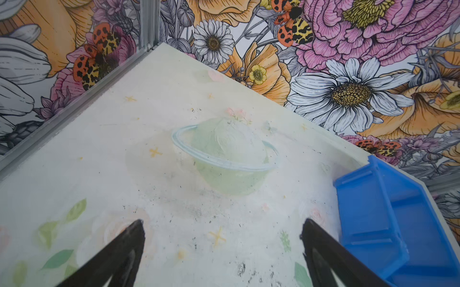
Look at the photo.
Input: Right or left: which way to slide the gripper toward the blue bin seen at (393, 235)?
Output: right
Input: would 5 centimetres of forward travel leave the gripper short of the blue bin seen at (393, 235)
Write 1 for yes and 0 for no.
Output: 1
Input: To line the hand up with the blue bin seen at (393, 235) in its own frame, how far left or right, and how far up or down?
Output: right 28.9 centimetres; down 17.3 centimetres
